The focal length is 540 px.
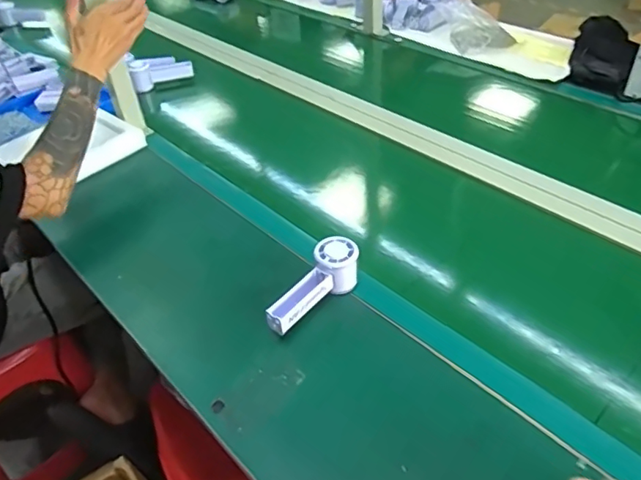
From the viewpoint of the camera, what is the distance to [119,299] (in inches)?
30.51

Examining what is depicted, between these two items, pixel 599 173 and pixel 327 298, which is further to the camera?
pixel 599 173

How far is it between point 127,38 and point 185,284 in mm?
471

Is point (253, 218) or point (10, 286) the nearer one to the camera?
point (253, 218)

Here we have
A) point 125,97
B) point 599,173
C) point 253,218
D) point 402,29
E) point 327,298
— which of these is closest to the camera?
point 327,298

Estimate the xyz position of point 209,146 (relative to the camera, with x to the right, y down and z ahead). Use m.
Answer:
(-0.228, -0.191, 1.108)

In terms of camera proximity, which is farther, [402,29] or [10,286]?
[402,29]

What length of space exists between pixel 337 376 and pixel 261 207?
1.250 ft

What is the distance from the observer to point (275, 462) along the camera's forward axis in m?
0.594

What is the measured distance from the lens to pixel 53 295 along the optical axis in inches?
41.64

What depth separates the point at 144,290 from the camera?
0.795 meters

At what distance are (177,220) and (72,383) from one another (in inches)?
17.58

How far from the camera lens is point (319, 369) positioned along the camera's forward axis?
65.2 centimetres

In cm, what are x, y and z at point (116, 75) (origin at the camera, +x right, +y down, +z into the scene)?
(-42.3, -34.1, 112.6)

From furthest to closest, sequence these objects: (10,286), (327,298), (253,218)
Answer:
(10,286)
(253,218)
(327,298)

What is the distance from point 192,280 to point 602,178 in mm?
981

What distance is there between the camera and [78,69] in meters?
0.911

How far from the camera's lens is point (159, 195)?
98.1cm

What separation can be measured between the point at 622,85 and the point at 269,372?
1.021 m

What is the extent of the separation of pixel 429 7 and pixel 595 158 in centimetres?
65.2

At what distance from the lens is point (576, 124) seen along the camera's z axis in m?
1.221

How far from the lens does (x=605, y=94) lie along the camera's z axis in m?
1.160

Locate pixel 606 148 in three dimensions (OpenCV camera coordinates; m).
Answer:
(0.651, -0.208, 1.215)
